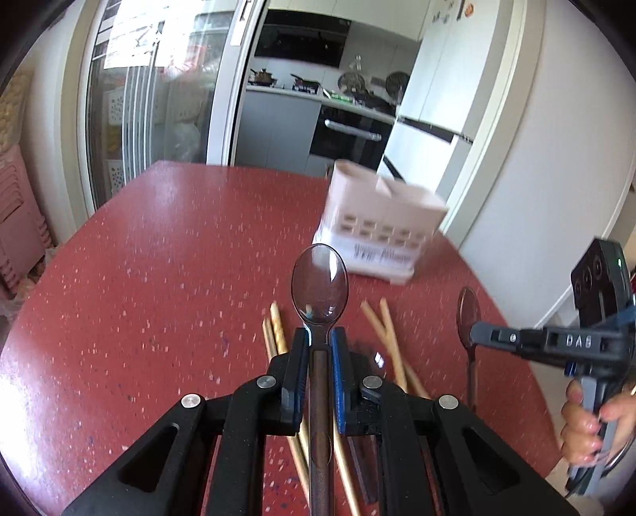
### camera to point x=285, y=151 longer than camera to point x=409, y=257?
yes

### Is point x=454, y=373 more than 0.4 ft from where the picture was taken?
yes

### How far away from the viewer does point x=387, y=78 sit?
Roughly 5.8 ft.

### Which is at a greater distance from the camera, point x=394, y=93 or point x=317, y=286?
I think point x=394, y=93.

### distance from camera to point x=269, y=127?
It's about 5.7 ft away.

